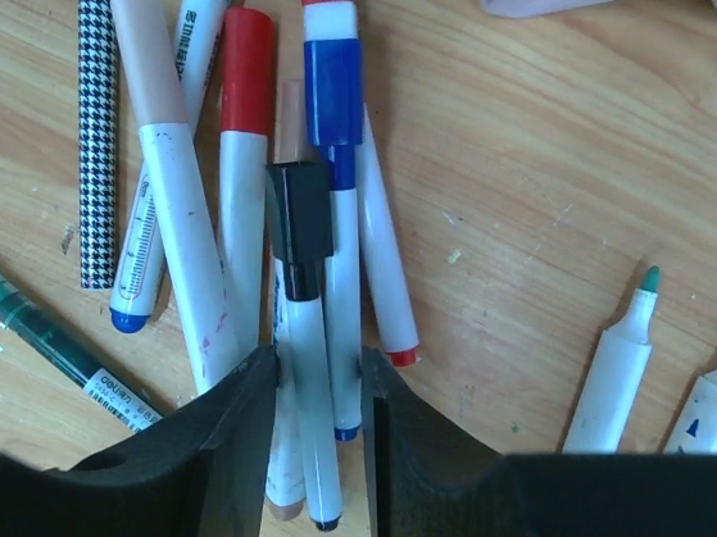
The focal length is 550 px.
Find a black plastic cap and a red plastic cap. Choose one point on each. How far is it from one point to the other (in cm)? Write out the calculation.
Black plastic cap: pixel (299, 215), depth: about 12.5 cm
Red plastic cap: pixel (248, 68), depth: about 13.9 cm
Gap in the image plane: about 4.2 cm
Depth gap = 13.9 - 12.5 = 1.4 cm
Total distance = sqrt(gap in the image plane^2 + depth gap^2) = sqrt(4.2^2 + 1.4^2) = 4.4 cm
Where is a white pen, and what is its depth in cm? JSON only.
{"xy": [307, 324], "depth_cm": 13.6}
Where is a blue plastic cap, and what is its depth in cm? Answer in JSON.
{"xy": [332, 94], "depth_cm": 12.6}
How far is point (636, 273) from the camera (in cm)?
14.8
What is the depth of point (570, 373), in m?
0.155
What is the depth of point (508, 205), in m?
0.148
